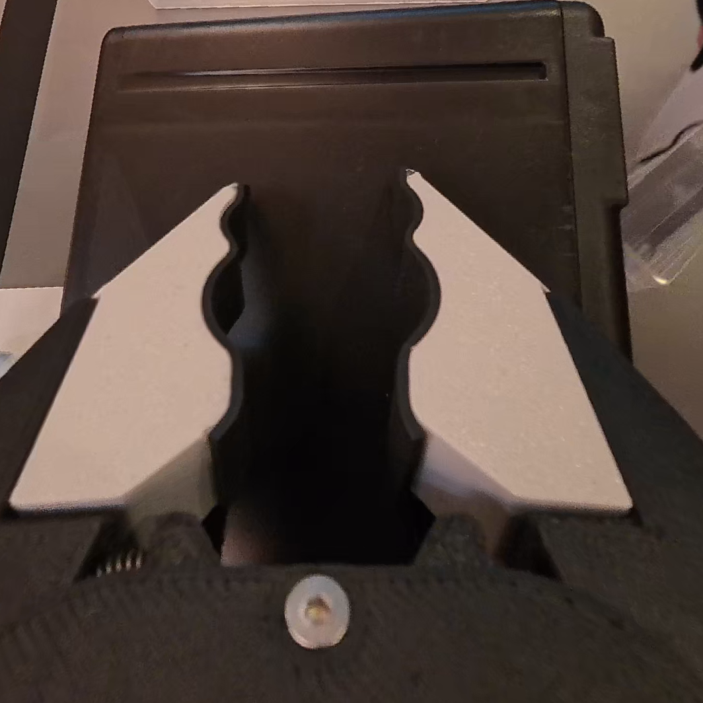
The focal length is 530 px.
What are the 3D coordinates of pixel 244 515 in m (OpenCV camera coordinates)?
(-0.029, 0.039, 0.149)

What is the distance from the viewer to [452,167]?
14.6 centimetres

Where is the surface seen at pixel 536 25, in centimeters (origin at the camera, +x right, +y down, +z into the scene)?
(5.5, -9.8, 14.4)

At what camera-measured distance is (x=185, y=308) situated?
0.089 m

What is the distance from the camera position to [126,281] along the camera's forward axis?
0.307 ft

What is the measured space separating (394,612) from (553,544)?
0.81 inches

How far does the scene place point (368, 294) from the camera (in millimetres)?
147

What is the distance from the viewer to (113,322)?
8.6 cm

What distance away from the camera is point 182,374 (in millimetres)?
79

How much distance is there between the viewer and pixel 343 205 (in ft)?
0.484

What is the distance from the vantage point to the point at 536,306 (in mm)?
93

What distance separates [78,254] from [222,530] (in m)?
0.090

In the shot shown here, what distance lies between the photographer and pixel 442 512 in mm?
78

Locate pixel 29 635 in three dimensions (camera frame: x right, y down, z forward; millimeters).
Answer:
(-29, 24, 52)
